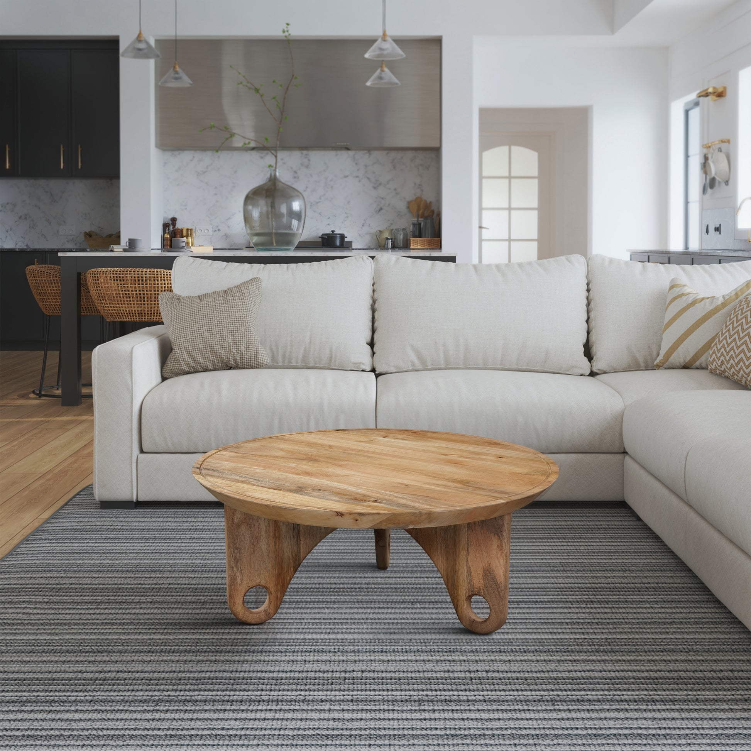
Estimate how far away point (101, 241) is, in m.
7.254
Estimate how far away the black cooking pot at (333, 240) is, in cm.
669.1
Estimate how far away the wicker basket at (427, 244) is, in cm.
675.8
